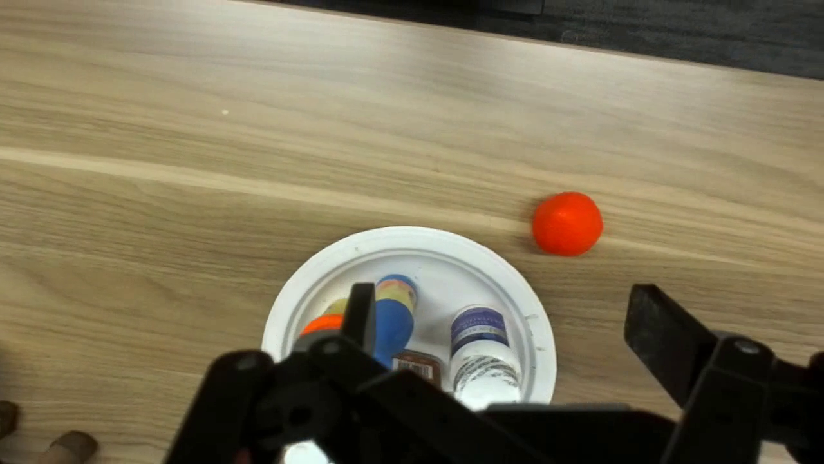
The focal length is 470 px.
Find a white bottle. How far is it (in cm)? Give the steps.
Pixel: (485, 366)
Endpoints: (450, 362), (514, 350)
Size in pixels = √((514 − 450)² + (362 − 350)²) = 65 px
Physical size ≈ 4.0 cm
Distance from the camera = focal length × physical size ÷ size in pixels = 470 × 4.0 ÷ 65 = 28.9 cm
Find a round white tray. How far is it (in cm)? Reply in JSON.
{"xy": [461, 276], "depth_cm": 34.7}
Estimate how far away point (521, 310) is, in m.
0.337
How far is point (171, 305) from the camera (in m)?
0.367
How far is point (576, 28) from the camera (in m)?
1.302
